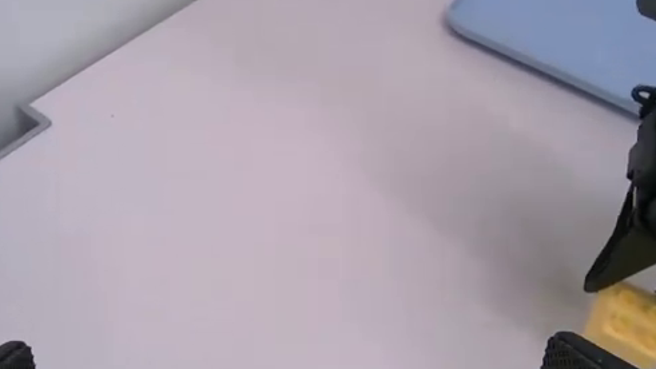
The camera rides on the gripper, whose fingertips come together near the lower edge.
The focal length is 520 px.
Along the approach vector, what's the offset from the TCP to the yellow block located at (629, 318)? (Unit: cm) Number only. 15.3
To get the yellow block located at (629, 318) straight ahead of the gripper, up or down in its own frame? down
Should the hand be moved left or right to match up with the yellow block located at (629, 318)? right
